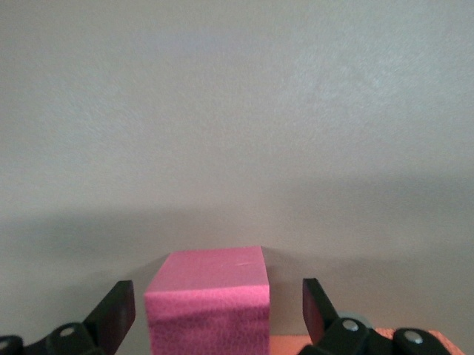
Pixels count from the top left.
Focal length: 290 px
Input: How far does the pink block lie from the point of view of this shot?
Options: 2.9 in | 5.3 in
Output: 5.3 in
